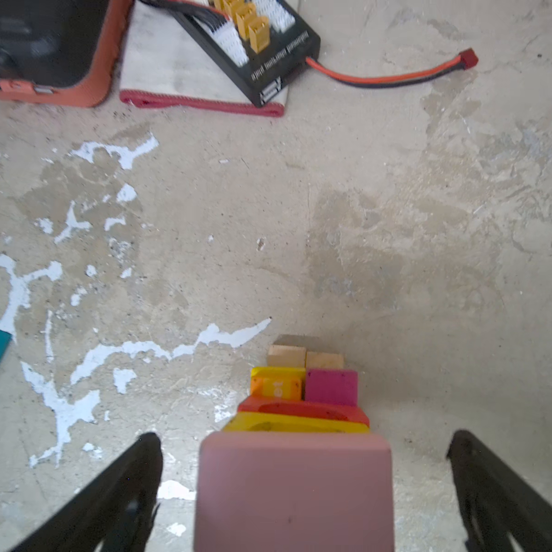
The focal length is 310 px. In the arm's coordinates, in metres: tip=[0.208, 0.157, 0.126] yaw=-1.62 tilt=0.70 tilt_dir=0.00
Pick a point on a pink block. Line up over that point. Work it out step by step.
Pink block: at (330, 386)
Where the gripper would land: (299, 450)
Error right in the image ≈ 0.014 m
Error up in the image ≈ 0.012 m
Image right, in the arm's axes = (cos(yaw), sin(yaw)) = (cos(-1.62), sin(-1.62)) = (-0.049, -0.999)
Image up, in the arm's axes = (-sin(yaw), cos(yaw)) = (0.999, -0.049)
Move = error right × image right + error up × image up = 0.014 × (-0.049, -0.999) + 0.012 × (0.999, -0.049) = (0.011, -0.015) m
Target = tip + move = (0.208, 0.157) + (0.011, -0.015) = (0.219, 0.142) m
Distance to move = √(0.011² + (-0.015)²) = 0.019 m
Lined up to begin with (within 0.02 m)? 0.019 < 0.02, so yes
